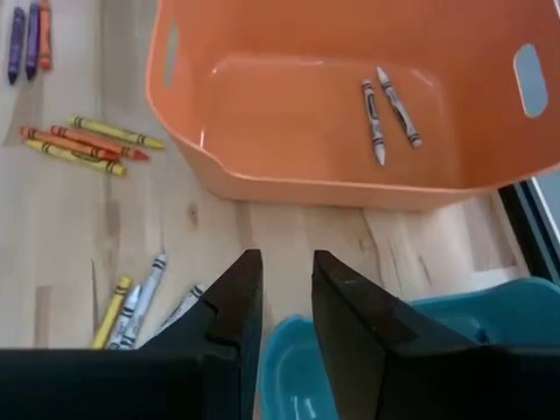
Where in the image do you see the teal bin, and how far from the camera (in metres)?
(494, 321), 0.292 metres

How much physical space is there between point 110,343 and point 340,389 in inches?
9.38

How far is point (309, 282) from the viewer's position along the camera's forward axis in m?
0.309

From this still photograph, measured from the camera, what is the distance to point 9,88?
340 millimetres

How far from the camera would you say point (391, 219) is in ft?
1.100

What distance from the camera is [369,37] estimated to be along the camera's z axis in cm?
35.7

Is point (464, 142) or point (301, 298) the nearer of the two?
point (301, 298)

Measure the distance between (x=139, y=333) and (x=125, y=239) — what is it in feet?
0.247

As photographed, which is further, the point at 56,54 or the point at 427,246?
the point at 56,54

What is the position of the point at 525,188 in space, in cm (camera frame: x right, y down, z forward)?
(21.3, -1.9, 34.0)

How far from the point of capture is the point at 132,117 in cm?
34.3

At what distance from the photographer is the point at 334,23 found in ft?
1.127

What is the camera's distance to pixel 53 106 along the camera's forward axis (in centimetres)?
33.8

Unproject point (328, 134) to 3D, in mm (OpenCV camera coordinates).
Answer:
(44, -70, 354)

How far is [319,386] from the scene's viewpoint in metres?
0.280

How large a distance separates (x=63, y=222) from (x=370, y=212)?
0.849ft

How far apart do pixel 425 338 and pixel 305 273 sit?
0.250 meters

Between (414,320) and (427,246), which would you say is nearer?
(414,320)
